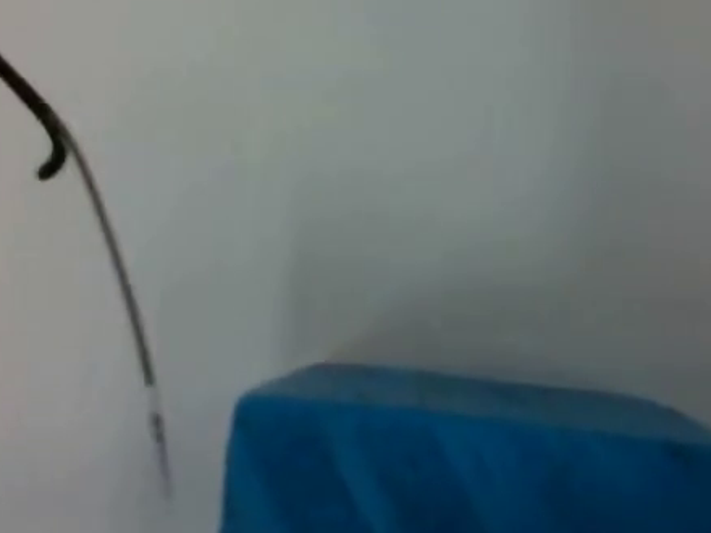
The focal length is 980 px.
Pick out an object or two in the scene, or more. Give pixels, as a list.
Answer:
- blue cube [487,509]

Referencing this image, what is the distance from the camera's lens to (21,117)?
0.154 m

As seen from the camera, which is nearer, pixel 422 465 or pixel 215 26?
pixel 422 465

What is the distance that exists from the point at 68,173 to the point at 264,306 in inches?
1.43

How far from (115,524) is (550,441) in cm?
8.2

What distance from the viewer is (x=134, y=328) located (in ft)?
0.493

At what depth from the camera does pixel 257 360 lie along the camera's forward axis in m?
0.148

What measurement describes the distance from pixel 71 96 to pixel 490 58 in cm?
6.4

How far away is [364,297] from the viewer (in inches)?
5.77

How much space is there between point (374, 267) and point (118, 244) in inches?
1.54

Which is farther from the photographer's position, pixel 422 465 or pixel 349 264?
pixel 349 264

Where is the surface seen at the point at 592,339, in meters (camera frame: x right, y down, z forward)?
(0.034, 0.011, 0.142)

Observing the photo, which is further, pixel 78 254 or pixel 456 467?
pixel 78 254

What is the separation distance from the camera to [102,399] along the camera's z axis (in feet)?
0.494

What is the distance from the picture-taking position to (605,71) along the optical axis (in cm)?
14.4

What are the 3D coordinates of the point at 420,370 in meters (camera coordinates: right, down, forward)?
(0.010, 0.015, 0.144)

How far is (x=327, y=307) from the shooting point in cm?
14.7

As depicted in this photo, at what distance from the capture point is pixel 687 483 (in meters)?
0.090
